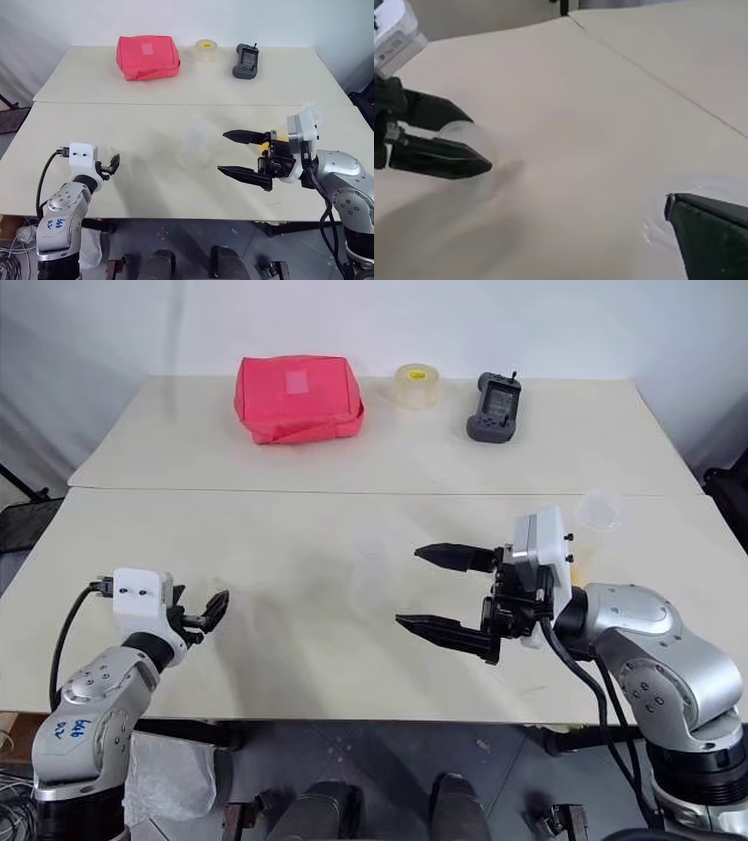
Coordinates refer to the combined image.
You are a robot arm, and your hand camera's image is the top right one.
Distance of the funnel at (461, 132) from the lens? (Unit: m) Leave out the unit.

0.450

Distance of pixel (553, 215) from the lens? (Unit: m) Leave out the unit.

0.410

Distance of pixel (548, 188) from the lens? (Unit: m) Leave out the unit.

0.441

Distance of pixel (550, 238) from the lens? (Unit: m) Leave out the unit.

0.387

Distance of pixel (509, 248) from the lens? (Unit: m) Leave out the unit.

0.375

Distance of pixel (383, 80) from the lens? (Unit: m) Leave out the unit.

0.361

